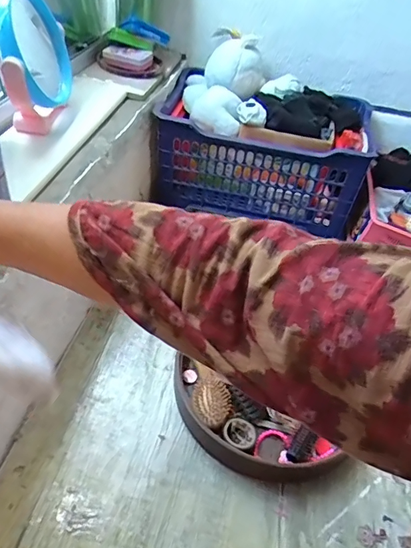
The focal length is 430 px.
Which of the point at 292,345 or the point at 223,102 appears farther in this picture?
the point at 223,102

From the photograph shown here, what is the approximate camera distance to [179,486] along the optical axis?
1.834 ft

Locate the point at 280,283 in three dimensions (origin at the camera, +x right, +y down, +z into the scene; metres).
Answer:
(0.047, 0.006, 0.269)

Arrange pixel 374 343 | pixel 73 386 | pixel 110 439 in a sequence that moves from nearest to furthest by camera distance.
1. pixel 374 343
2. pixel 110 439
3. pixel 73 386

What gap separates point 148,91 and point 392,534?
0.82 metres

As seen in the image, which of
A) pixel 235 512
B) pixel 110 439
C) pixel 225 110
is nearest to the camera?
pixel 235 512

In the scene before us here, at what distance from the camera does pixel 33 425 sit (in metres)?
0.61

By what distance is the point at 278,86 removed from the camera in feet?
2.90

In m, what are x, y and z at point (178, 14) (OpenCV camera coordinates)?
(-0.055, -0.531, 0.878)

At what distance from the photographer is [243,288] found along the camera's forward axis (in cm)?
28.4

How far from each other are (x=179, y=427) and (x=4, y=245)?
42.3cm

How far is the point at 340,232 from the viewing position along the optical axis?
3.135 ft

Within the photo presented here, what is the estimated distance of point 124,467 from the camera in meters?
0.57

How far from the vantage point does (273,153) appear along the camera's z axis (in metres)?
0.86

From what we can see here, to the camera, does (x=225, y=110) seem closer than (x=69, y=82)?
No

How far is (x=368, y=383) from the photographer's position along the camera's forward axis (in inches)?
9.29

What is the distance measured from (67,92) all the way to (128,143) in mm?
138

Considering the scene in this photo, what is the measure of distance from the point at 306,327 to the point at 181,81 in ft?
2.77

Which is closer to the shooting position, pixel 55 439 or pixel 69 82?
pixel 55 439

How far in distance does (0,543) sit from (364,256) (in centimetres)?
52.5

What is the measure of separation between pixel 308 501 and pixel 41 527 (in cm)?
33.5

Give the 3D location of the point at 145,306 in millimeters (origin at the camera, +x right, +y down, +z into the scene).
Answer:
(-42, 23, 303)

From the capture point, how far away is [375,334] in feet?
0.74
